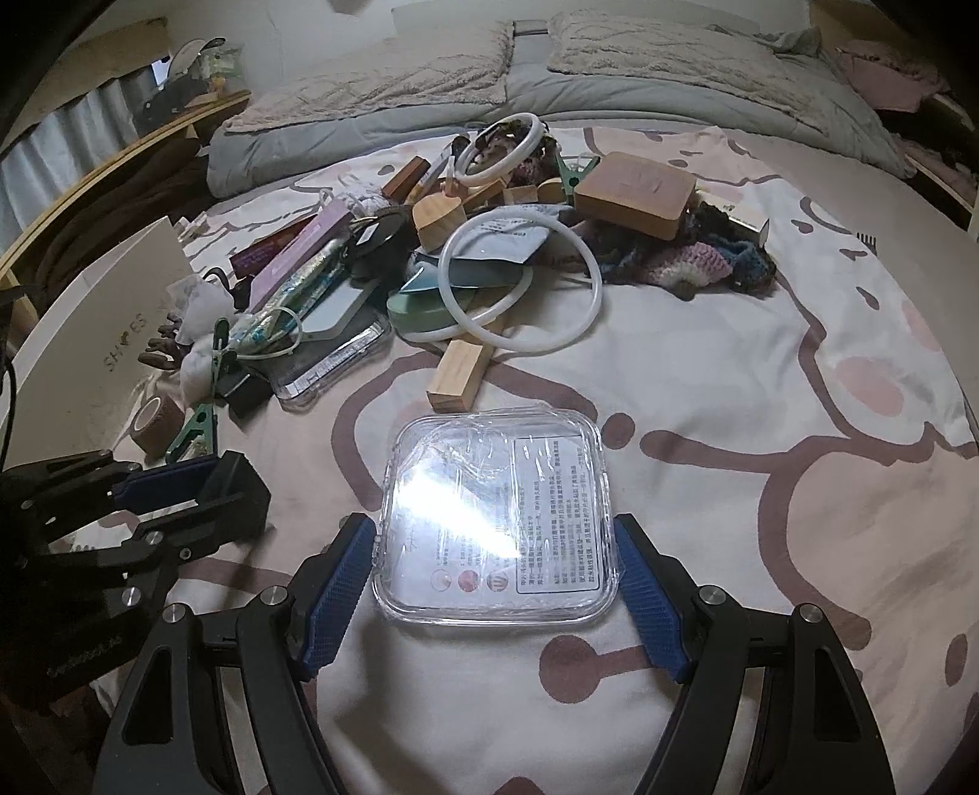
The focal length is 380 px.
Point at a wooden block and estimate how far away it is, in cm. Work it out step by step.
Location: (461, 366)
Opposite edges: (437, 367), (480, 384)
Apparent size = sqrt((480 - 437)^2 + (384 - 367)^2) = 46 px
Real size: about 2.1 cm
Depth = focal length * real size / apparent size = 380 * 2.1 / 46 = 17.3 cm
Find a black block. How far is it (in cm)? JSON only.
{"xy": [236, 499], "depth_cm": 11.5}
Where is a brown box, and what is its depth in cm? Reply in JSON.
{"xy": [637, 193], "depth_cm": 17.5}
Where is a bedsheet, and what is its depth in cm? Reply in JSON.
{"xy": [765, 380], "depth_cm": 13.9}
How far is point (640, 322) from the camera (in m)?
0.174
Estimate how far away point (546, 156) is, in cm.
21.8
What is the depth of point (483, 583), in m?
0.103
